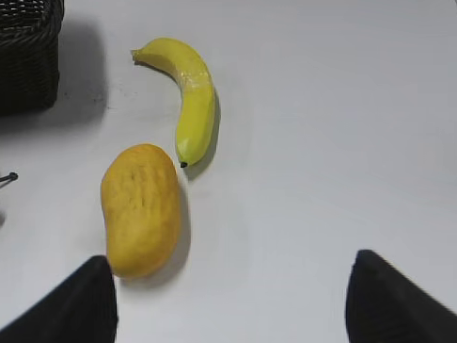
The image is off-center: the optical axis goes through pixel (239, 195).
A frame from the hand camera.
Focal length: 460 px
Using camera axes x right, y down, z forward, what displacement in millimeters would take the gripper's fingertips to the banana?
[-74, -172, 361]

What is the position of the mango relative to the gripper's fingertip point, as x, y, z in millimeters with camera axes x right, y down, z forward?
[-74, -34, 228]

